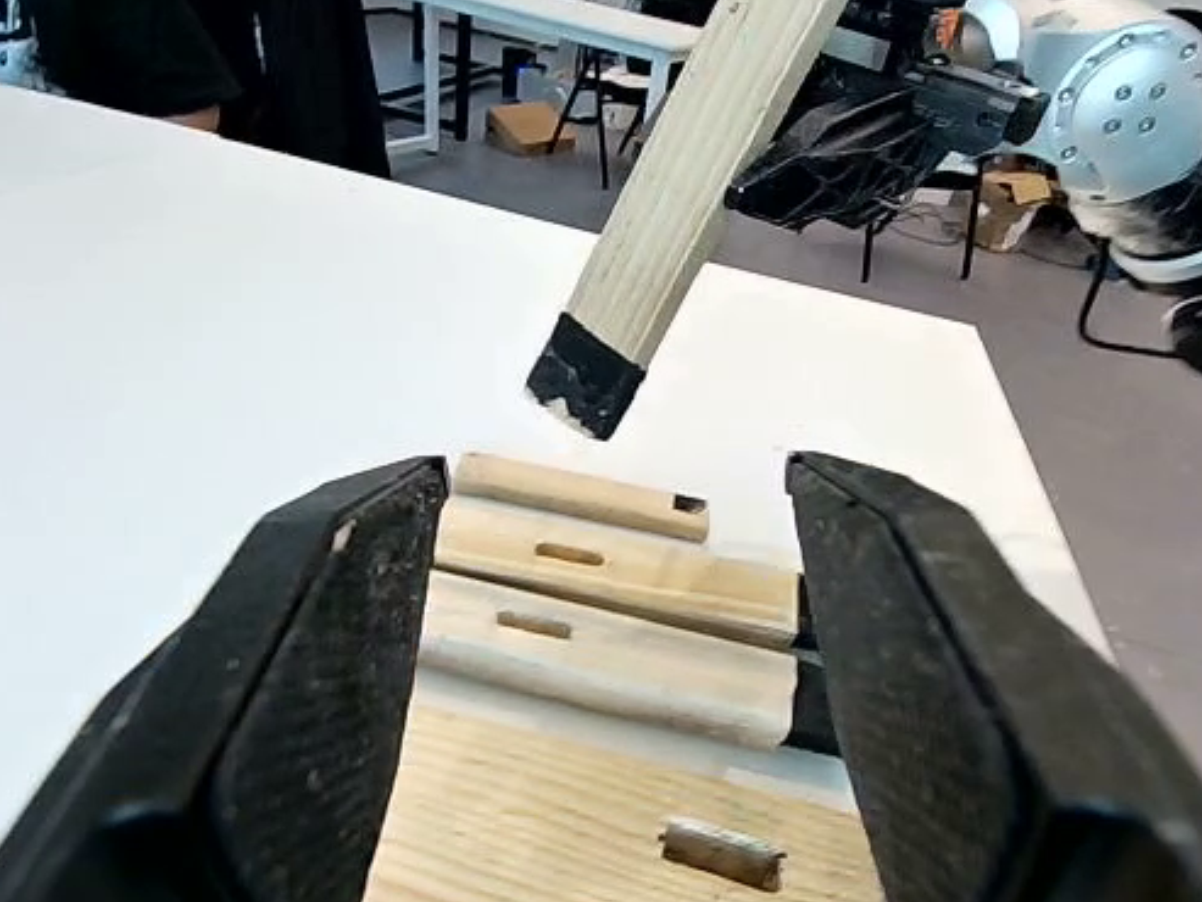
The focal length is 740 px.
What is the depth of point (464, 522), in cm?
34.6
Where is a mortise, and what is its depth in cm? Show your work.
Pixel: (710, 849)
Edges: (663, 833), (781, 872)
Apparent span = √((781 - 663)² + (872 - 833)²) = 124 px
Actual span ≈ 3.7 cm
Depth = focal length × actual span / apparent span = 740 × 3.7 / 124 = 22.1 cm
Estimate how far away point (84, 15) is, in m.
0.857
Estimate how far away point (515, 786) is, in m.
0.237
